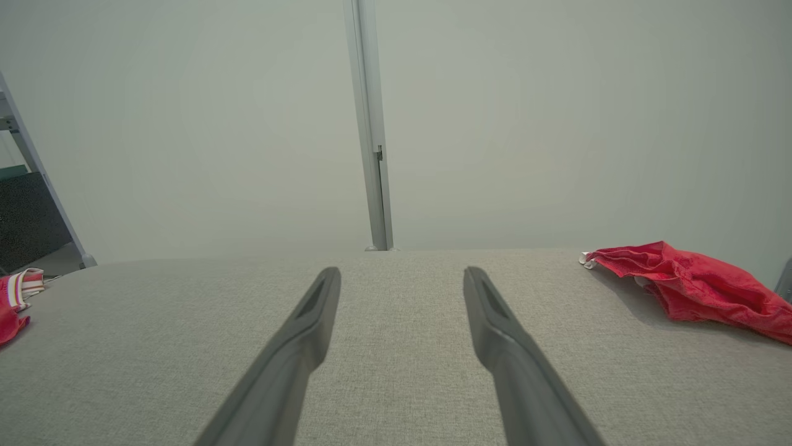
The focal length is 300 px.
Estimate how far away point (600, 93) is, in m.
0.602
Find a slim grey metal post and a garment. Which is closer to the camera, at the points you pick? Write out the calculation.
Slim grey metal post: at (86, 256), depth ≈ 92.7 cm
Garment: at (702, 288), depth ≈ 27.4 cm
Comparison: 27.4 < 92.7
Closer to the camera: garment
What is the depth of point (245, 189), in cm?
80.6
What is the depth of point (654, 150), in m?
0.624
